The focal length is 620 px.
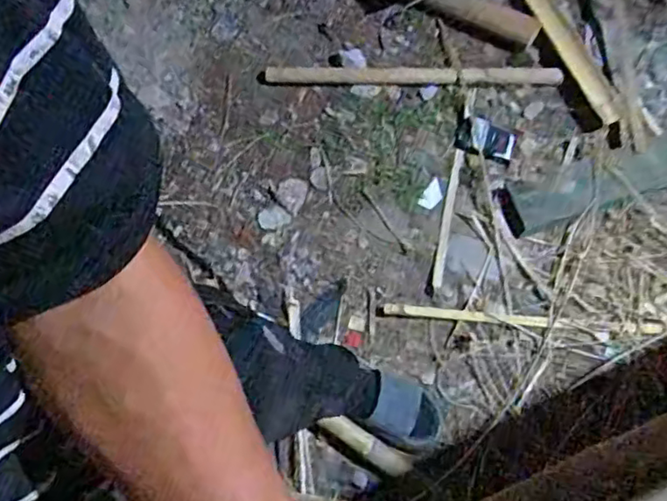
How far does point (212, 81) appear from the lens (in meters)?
1.429

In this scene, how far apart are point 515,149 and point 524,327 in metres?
0.416

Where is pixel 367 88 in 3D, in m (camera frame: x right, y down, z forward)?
(0.077, -0.369, 1.402)

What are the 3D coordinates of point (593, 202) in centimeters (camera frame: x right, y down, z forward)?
(56.3, -10.3, 131.4)

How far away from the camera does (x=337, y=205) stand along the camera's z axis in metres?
1.353

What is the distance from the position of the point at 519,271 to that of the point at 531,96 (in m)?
0.427

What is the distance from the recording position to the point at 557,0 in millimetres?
1495

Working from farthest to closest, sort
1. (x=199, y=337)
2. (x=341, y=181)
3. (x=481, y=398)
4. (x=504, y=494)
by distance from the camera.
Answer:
(x=341, y=181), (x=481, y=398), (x=504, y=494), (x=199, y=337)

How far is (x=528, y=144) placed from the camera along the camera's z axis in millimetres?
1391

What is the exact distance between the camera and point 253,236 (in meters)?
1.327

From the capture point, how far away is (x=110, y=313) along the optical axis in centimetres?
25.7

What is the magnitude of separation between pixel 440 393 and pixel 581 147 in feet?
2.094

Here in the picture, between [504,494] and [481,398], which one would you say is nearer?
[504,494]

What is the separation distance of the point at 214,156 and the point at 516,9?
788 millimetres

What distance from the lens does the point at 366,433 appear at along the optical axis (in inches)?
46.22

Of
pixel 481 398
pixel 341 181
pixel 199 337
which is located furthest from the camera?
pixel 341 181

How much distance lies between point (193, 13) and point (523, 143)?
84.1 centimetres

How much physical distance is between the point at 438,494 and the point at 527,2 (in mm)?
1134

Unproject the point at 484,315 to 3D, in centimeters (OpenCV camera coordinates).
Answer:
(30.9, 13.3, 124.6)

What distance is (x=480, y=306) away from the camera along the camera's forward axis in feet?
4.124

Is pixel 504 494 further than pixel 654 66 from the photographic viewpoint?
No

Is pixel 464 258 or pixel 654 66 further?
pixel 654 66

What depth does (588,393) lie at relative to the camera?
121.0 cm
